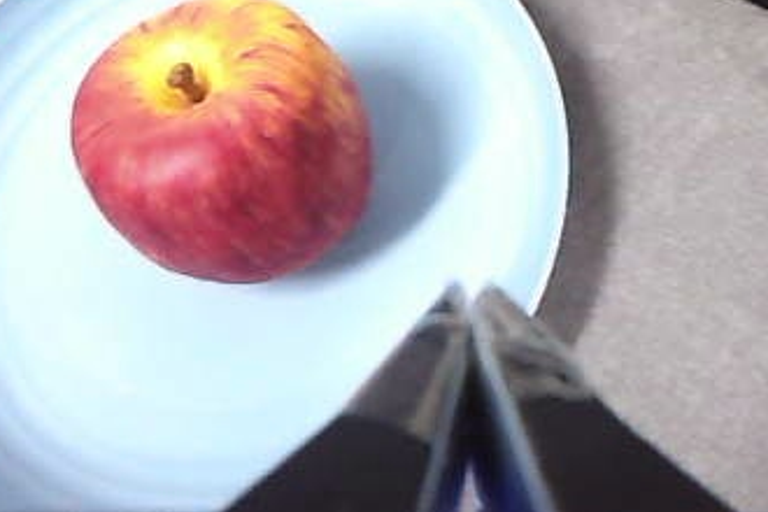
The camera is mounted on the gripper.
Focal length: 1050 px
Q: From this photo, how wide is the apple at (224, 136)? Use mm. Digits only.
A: 68
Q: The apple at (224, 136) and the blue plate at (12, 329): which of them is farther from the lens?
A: blue plate
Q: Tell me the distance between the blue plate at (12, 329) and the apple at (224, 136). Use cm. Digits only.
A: 10.5
